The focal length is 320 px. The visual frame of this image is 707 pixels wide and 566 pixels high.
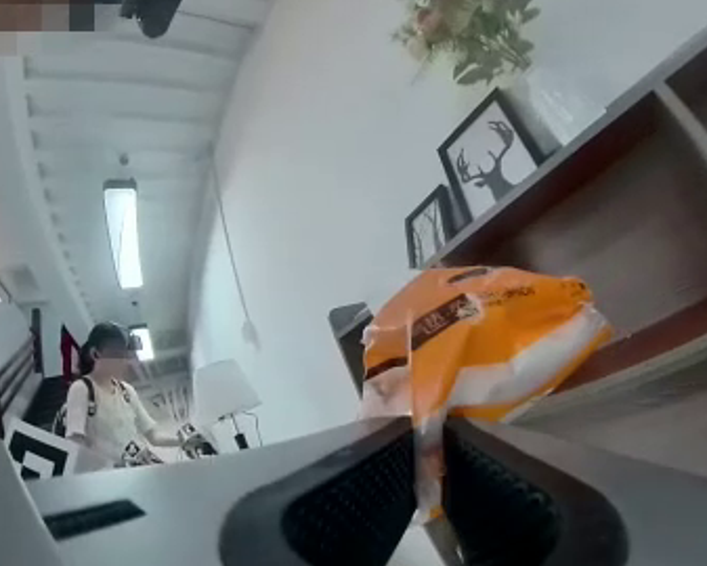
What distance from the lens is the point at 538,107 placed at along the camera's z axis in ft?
1.007

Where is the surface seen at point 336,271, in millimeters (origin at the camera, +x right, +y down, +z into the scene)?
(-47, -31, 888)

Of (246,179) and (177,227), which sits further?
(177,227)

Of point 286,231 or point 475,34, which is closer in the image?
point 475,34

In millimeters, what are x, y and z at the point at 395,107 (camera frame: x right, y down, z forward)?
(76, -375, 622)

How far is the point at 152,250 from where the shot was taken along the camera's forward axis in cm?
290.5

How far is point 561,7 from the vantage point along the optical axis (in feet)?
0.976

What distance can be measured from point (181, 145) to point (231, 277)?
3.441ft

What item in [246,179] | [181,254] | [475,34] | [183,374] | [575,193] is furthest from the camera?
[183,374]

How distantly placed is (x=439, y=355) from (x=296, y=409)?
4.410ft

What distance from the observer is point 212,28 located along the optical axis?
4.700ft

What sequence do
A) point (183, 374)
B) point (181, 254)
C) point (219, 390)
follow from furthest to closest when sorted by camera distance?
point (183, 374), point (181, 254), point (219, 390)

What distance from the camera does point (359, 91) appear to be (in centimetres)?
71.8

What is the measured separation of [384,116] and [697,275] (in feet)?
2.136

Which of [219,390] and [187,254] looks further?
[187,254]

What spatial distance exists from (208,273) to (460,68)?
2.495m

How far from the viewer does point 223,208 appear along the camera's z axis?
1947 millimetres

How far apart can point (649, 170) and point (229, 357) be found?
2.430m

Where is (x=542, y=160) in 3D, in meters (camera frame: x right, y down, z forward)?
(0.236, -0.159, 0.338)

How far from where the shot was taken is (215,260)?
7.331 feet

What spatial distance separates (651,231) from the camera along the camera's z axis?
0.892ft

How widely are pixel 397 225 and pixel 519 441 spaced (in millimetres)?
600

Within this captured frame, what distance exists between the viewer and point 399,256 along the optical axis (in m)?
0.664
